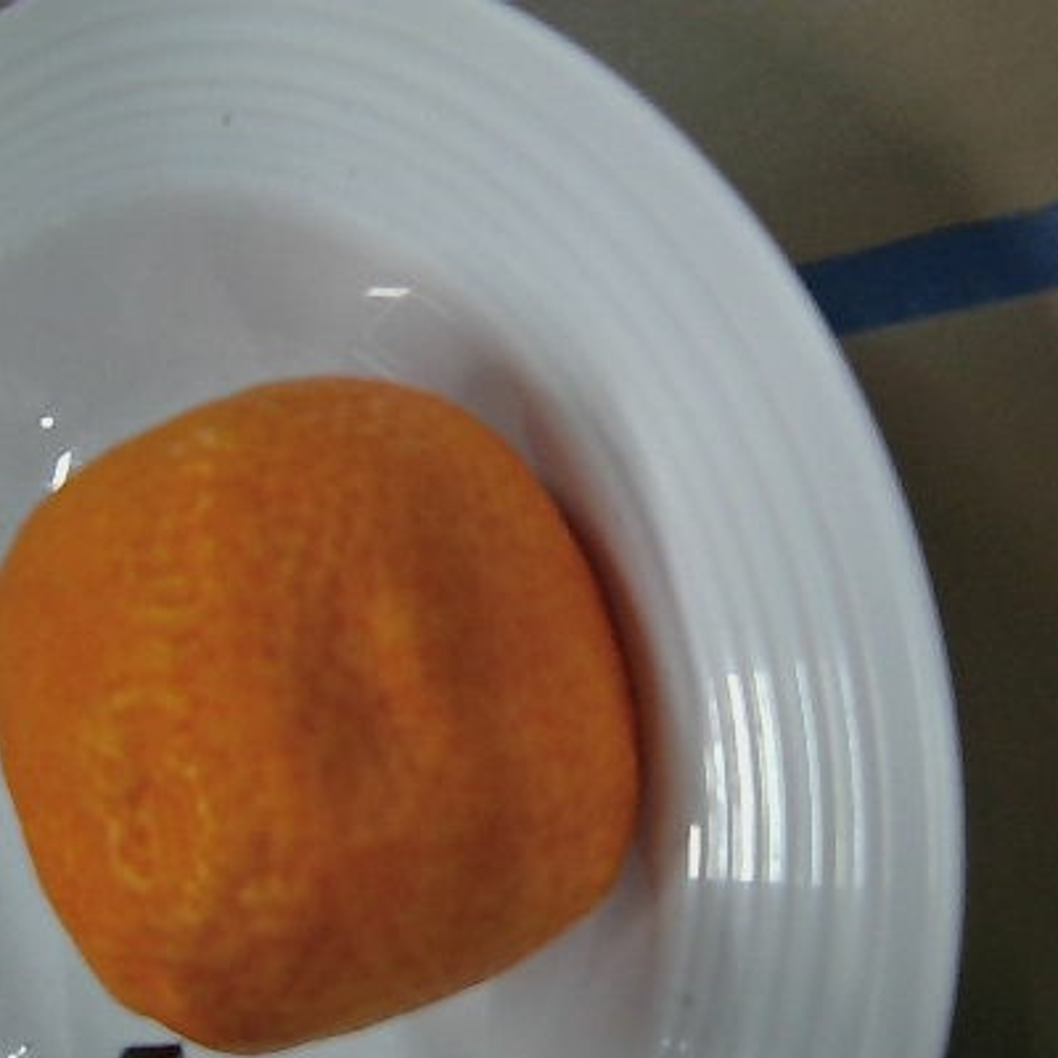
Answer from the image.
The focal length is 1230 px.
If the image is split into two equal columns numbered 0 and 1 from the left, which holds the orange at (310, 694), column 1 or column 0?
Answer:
column 0
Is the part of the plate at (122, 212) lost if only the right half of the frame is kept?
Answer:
yes
